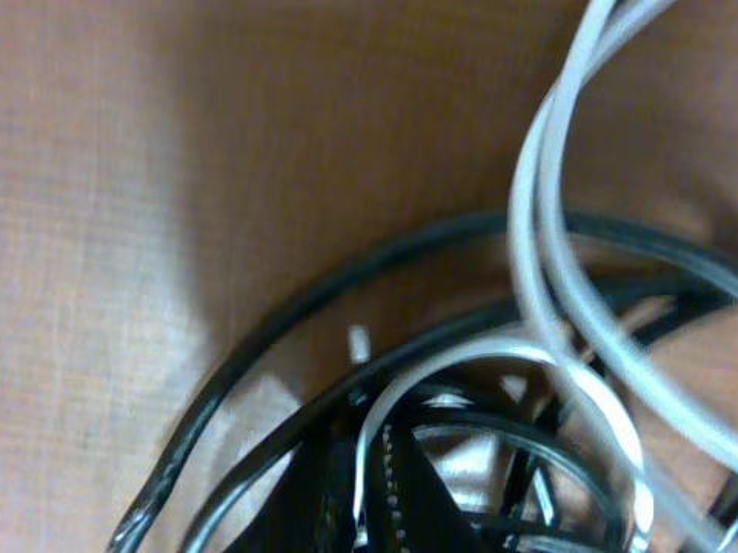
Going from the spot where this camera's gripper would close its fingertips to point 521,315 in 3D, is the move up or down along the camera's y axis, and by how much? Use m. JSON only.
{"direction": "up", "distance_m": 0.027}

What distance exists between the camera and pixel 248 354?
0.094 m

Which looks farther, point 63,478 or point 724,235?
point 63,478

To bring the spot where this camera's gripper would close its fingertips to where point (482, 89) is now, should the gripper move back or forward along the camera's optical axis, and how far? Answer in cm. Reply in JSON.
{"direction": "back", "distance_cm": 1.9}

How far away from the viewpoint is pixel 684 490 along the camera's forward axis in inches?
4.13

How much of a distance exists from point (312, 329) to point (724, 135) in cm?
7.5

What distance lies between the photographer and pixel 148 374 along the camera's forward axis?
9.8cm

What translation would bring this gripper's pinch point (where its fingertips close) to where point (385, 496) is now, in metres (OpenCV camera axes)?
(0.005, -0.001, -0.022)

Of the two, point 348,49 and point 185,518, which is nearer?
point 348,49

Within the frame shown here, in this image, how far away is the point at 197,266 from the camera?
0.089 m

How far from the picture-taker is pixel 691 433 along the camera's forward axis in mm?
97

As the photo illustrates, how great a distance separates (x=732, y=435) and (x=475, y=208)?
7.1 centimetres

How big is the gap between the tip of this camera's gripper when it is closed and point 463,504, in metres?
0.029

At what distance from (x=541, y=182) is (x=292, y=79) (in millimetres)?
42

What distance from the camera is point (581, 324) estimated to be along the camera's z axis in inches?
3.47

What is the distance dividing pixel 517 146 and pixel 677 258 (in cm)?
3.3

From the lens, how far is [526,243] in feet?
0.274

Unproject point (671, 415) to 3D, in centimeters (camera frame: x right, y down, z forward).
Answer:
(5.8, 2.7, 9.7)

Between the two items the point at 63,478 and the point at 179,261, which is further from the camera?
the point at 63,478

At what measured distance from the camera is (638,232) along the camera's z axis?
0.270ft

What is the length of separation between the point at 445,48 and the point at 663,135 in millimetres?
37

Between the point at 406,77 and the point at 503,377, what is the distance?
0.057m

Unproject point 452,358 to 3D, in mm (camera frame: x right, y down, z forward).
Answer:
(15, 15, 90)

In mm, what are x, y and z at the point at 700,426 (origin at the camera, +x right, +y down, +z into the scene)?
(65, 29, 98)

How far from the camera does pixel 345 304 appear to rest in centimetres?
9.1
